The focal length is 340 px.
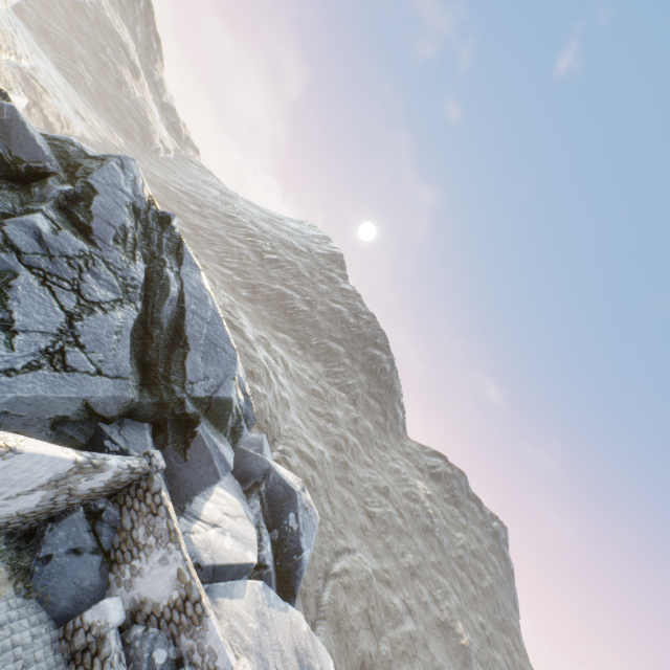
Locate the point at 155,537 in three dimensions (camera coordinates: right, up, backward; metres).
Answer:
(-5.30, -5.99, -9.90)

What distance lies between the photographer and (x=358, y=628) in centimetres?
3189

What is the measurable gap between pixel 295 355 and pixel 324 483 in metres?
36.5

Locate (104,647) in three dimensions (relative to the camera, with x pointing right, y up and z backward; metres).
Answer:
(-5.74, -7.77, -8.33)

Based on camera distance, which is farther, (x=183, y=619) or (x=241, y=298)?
(x=241, y=298)

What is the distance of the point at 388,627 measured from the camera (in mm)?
37344

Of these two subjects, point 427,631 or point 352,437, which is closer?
point 427,631

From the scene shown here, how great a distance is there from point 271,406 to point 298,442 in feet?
25.0

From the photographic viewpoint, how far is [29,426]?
29.5ft

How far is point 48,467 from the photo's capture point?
23.9 feet

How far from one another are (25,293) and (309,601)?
3023 centimetres

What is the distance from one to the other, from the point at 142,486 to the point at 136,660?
163 inches

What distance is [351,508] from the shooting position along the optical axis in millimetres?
49000

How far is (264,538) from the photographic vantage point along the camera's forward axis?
16.4 meters

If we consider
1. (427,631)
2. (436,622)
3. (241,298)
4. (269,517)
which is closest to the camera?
(269,517)

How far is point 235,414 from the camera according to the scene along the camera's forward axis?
55.5 feet

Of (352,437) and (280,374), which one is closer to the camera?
(280,374)

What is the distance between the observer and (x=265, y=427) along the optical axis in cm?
3488

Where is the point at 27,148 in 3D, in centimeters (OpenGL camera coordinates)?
(-1104, 672, -1204)

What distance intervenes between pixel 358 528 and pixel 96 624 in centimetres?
4459

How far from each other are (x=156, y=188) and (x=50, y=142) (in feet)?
239

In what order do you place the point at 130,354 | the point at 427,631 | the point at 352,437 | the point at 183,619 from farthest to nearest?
the point at 352,437 > the point at 427,631 > the point at 130,354 > the point at 183,619

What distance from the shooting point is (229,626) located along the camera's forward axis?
1109 centimetres
